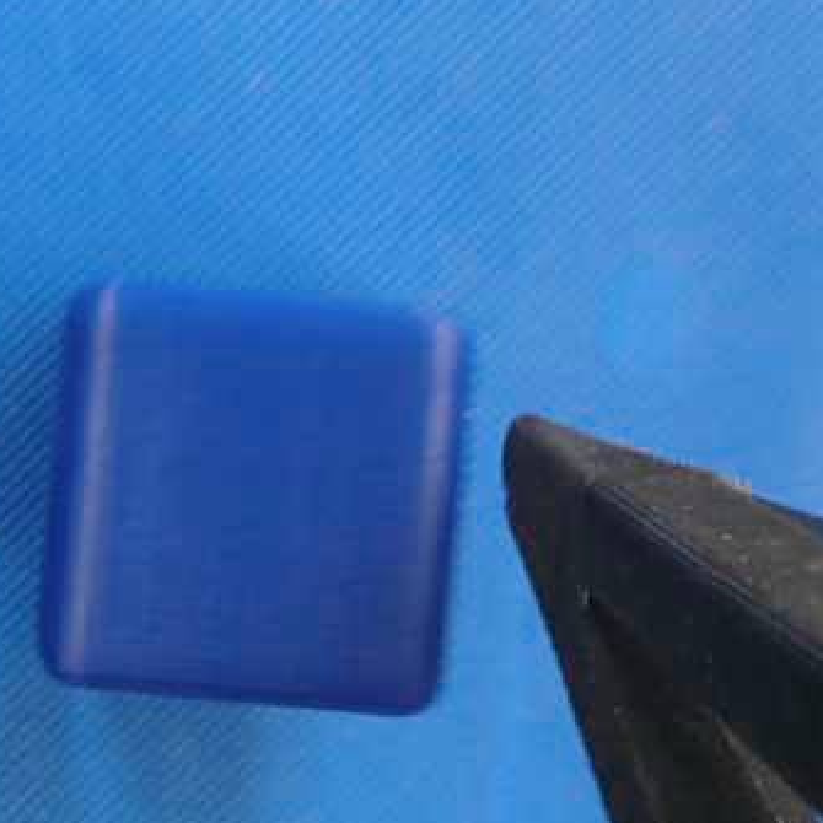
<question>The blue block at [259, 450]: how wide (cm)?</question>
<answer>3.7 centimeters</answer>
